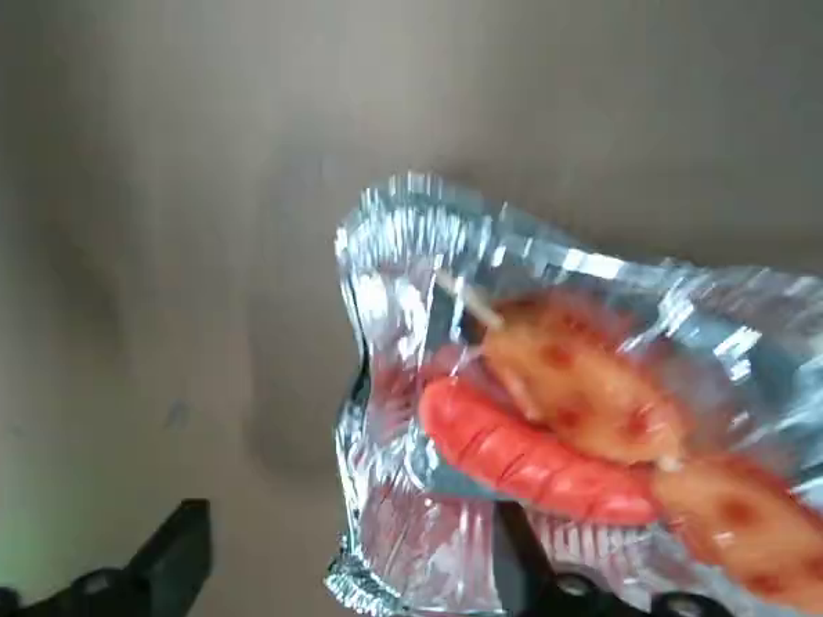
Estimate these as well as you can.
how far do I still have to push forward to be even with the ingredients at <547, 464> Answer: 18 millimeters.
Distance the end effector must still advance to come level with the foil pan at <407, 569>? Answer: 21 millimeters.
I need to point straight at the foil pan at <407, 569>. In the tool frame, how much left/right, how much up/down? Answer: 16 millimeters to the right, then 30 millimeters down.
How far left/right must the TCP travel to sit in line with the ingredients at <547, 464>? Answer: 61 millimeters to the right.
